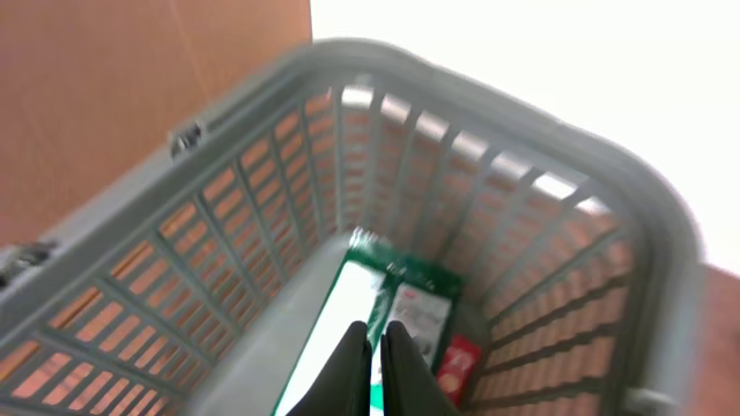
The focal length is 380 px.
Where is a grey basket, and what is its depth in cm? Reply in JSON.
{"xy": [359, 139], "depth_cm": 35.2}
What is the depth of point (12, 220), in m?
0.33
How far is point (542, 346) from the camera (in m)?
0.30
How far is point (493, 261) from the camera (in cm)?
37.9
